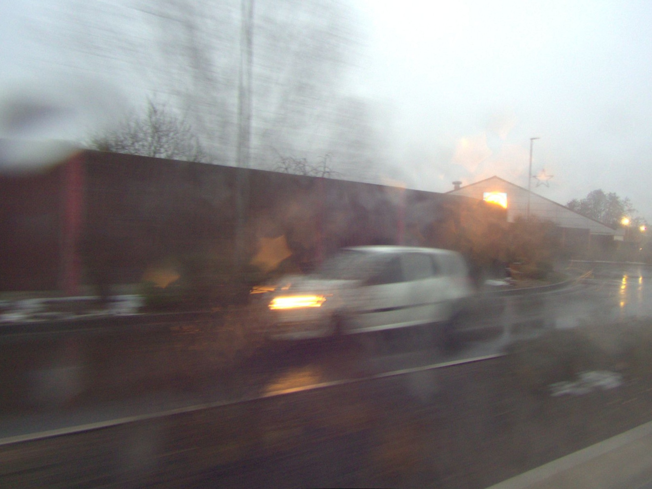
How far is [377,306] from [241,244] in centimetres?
391

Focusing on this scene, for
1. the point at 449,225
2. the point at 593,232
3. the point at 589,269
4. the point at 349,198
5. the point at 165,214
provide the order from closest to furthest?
the point at 165,214
the point at 349,198
the point at 449,225
the point at 589,269
the point at 593,232

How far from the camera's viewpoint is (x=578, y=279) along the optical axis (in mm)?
35444

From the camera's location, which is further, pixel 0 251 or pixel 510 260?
pixel 510 260

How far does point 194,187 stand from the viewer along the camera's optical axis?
192 centimetres

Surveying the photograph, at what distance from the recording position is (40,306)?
750cm

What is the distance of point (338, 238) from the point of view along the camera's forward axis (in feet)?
7.60

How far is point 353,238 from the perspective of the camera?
7.09 feet

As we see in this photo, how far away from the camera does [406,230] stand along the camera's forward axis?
1335 cm

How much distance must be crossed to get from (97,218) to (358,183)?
54.0 inches

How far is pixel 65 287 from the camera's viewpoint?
215 cm

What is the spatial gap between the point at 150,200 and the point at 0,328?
257 inches

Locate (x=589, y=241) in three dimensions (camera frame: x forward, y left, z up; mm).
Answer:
(35805, -24518, 239)

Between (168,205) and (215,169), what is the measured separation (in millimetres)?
302

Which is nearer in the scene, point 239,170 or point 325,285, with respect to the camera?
point 239,170

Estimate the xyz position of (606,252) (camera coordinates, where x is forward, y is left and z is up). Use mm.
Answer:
(35059, -25662, -732)

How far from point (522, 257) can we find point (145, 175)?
21.0 meters

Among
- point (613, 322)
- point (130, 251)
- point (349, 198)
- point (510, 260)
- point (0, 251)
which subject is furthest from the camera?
point (510, 260)

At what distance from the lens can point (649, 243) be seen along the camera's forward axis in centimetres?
3409

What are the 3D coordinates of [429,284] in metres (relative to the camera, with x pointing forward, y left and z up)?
(6.60, -1.74, -0.64)

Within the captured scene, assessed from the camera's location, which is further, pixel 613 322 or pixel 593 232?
pixel 593 232

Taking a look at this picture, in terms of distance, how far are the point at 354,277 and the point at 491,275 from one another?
13.6 m

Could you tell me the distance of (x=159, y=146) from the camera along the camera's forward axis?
1998 millimetres
